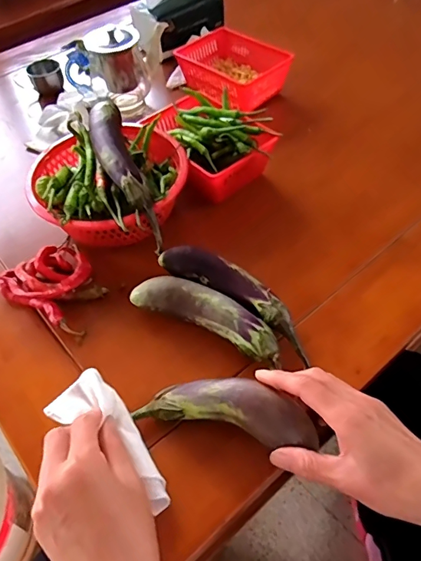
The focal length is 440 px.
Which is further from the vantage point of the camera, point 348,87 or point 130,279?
point 348,87

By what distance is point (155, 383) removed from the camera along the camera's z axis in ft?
1.378

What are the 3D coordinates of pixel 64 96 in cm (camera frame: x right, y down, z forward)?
(-23.5, -29.5, 70.6)

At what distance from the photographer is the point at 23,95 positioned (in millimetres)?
764

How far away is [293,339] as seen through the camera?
41.1cm

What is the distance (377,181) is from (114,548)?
508mm

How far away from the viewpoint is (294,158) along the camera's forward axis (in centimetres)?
61.5

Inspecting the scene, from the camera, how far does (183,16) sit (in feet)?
2.494

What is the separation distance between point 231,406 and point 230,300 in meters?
0.107

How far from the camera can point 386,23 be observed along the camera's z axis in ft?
2.831

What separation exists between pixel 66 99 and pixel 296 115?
1.193 ft

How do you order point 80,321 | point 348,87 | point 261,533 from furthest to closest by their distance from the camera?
point 261,533 → point 348,87 → point 80,321

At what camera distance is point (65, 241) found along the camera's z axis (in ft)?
1.722

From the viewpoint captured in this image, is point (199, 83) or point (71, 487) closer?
point (71, 487)

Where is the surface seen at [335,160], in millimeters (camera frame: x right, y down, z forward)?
(170, -163, 596)

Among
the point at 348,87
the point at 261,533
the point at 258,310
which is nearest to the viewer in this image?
the point at 258,310

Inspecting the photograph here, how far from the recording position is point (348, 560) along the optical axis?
30.58 inches

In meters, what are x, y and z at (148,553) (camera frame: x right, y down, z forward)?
(-0.041, 0.180, 0.289)

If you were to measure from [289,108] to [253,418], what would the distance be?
513mm

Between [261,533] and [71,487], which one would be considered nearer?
[71,487]

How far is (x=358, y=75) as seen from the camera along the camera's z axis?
724 millimetres

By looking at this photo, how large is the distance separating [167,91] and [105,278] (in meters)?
0.403

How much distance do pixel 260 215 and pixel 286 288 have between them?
113mm
